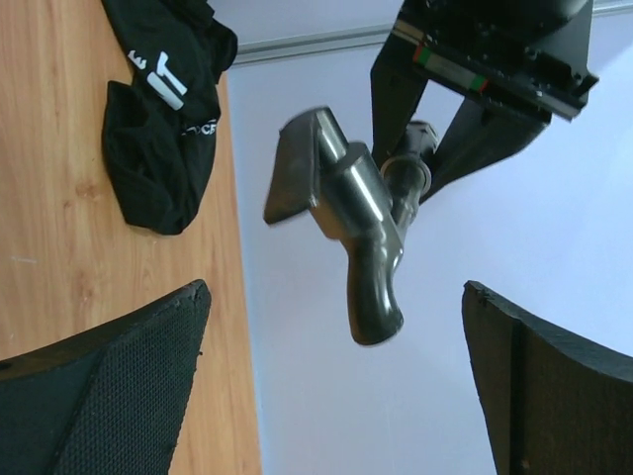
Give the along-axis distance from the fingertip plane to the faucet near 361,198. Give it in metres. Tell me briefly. Around 0.021 metres to go.
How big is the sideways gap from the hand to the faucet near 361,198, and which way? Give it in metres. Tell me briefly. 0.009 metres right.
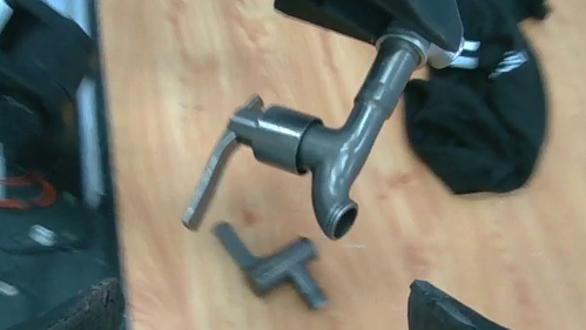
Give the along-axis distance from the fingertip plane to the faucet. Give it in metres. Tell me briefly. Around 0.094 metres to go.
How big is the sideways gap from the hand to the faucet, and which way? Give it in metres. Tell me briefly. 0.010 metres right.
